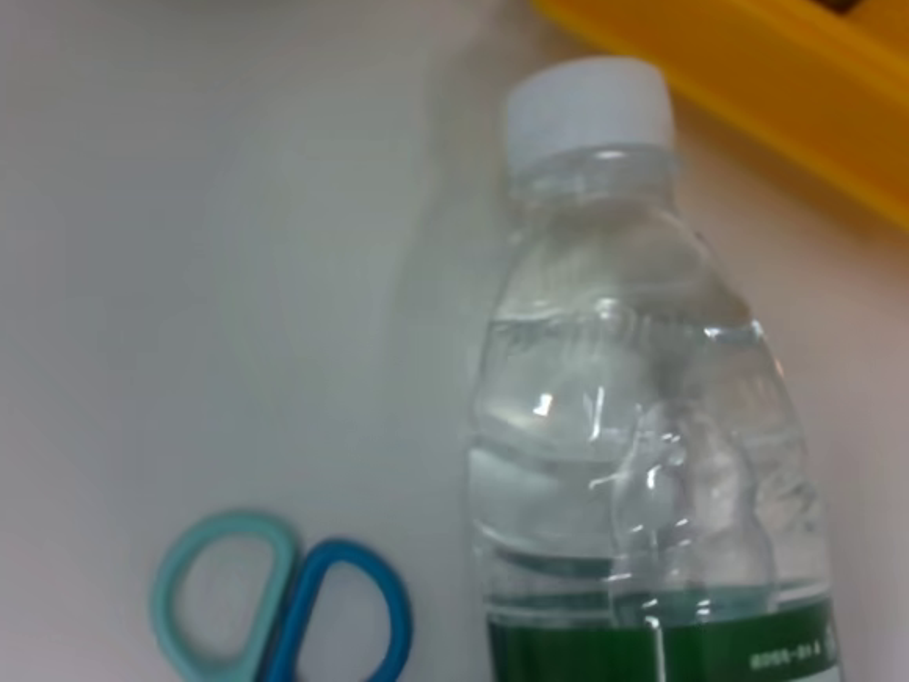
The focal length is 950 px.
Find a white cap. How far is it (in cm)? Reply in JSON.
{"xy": [586, 102], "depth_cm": 17.9}
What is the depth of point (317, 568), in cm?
19.8
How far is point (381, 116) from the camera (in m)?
0.218
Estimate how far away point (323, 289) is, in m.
0.211
